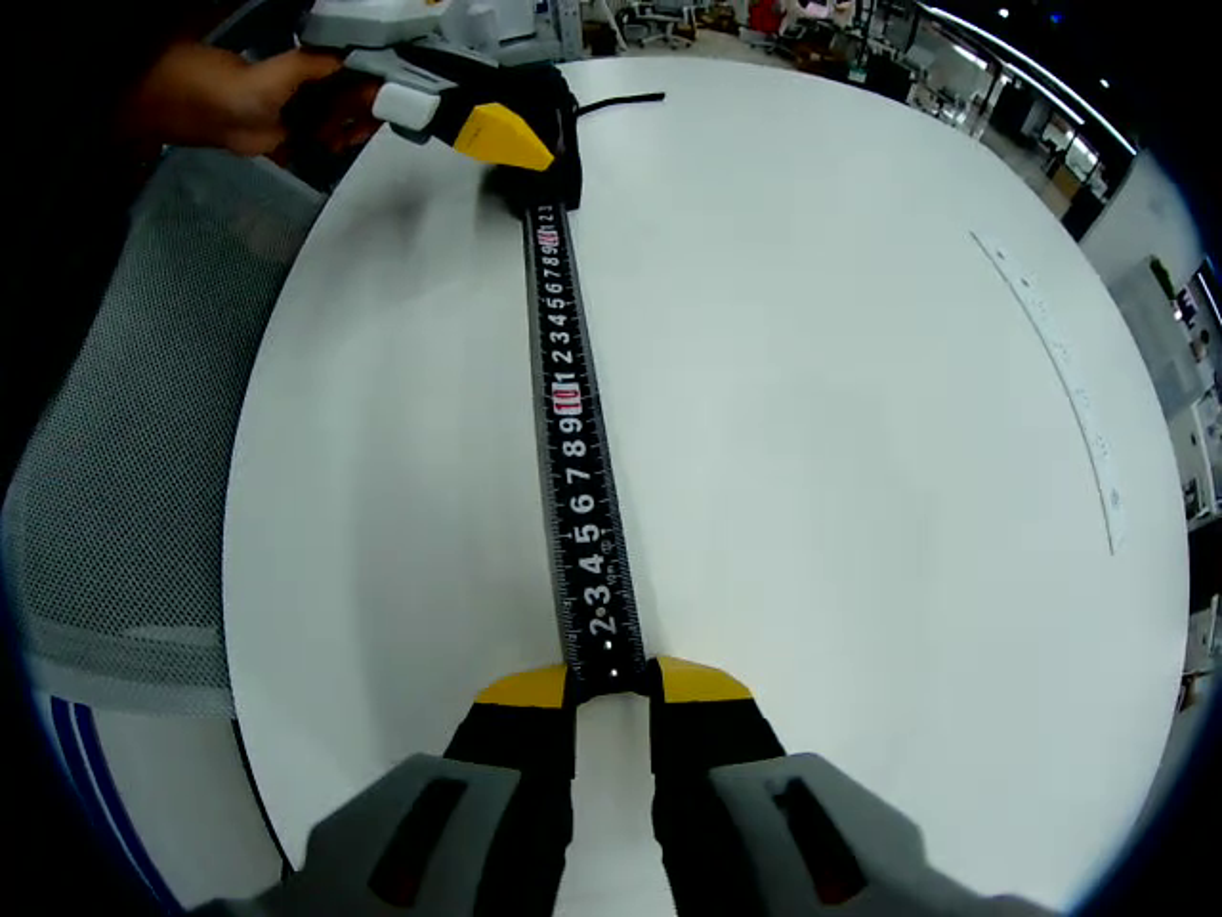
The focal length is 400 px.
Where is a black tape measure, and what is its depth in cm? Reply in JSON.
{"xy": [596, 602], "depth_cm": 11.4}
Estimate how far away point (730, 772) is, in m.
0.055
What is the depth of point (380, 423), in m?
0.158
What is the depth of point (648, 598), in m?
0.132
